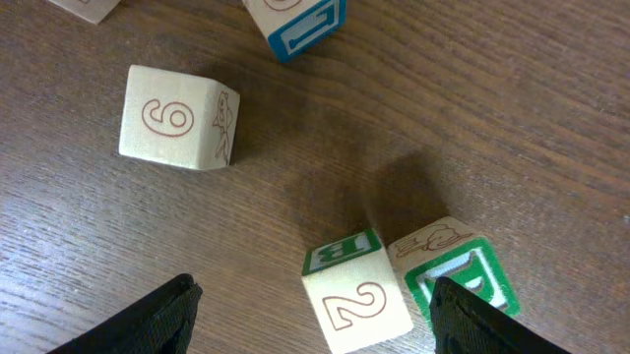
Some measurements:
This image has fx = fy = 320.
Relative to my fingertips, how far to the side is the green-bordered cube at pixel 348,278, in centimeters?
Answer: Around 1.2 cm right.
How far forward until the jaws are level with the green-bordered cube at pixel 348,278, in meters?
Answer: Roughly 0.011 m ahead of the tips.
